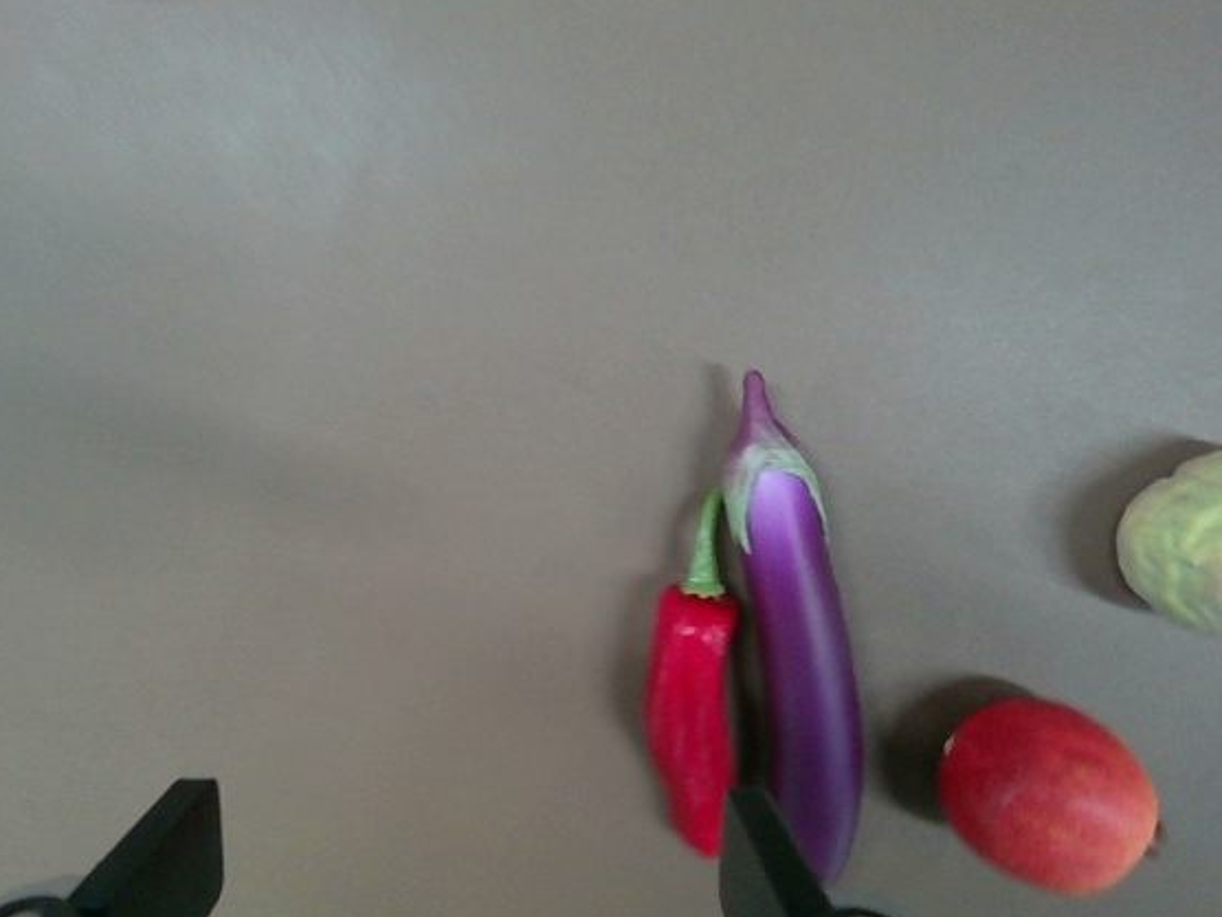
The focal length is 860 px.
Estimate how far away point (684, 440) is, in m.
0.375
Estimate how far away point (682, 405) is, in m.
0.372
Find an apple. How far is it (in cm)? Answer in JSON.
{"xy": [1047, 794], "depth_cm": 33.2}
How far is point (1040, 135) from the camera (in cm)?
33.5
